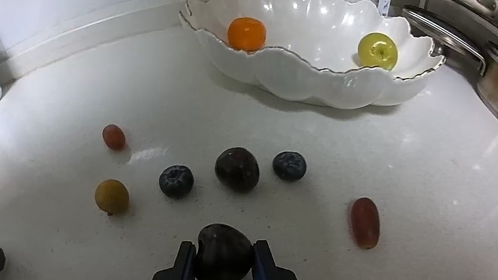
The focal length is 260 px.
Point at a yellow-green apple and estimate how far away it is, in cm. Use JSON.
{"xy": [378, 51], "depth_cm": 21.6}
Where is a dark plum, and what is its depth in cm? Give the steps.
Pixel: (237, 170)
Edge pixels: (220, 154), (256, 184)
Apparent span = sqrt((256 - 220)**2 + (184 - 154)**2) = 47 px
True span ~ 2.8 cm
Depth = focal length * true span / apparent span = 260 * 2.8 / 47 = 15.5 cm
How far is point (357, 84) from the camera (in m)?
0.146
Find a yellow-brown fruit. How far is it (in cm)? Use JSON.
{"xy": [111, 196], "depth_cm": 14.8}
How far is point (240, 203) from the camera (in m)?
0.161
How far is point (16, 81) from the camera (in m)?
0.328
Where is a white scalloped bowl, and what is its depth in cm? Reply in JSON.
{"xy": [308, 83], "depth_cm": 16.1}
